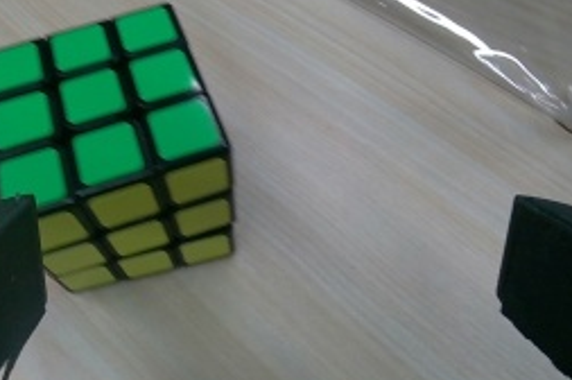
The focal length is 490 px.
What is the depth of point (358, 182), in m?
0.17
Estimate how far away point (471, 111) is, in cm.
18.4
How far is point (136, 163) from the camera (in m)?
0.11
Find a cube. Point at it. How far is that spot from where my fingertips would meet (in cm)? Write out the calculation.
Where the fingertips would meet: pixel (266, 207), depth ≈ 11.2 cm
Cube: pixel (109, 145), depth ≈ 11.7 cm
Ahead = object depth - fingertip depth = 11.7 - 11.2 = 0.5 cm
Right of the fingertips ≈ -3.7 cm
Down from the fingertips ≈ -1.4 cm
Distance = √(ahead² + right² + down²) = √(0.5² + (-3.7)² + (-1.4)²) = 4.0 cm
